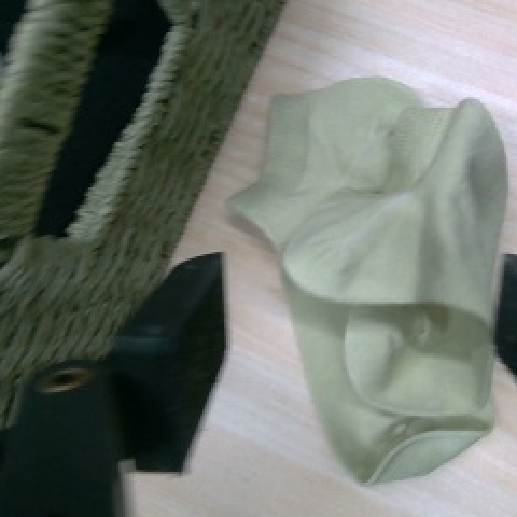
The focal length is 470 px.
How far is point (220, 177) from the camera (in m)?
0.223
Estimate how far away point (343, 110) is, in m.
0.210
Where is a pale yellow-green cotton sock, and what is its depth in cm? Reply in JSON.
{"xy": [350, 173], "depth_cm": 20.8}
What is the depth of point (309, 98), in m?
0.215
